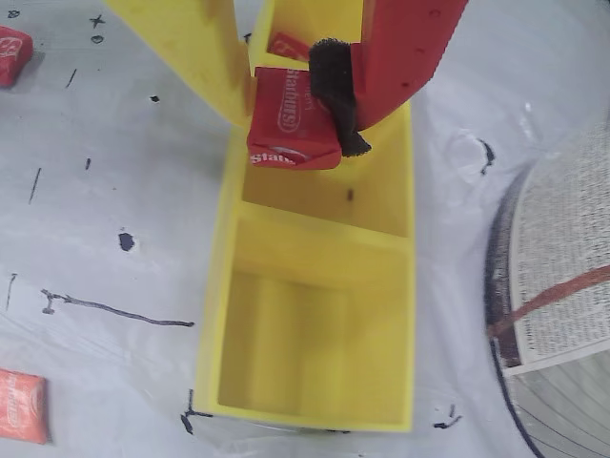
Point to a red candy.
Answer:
[287, 134]

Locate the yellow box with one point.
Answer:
(324, 241)

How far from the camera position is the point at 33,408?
0.168 m
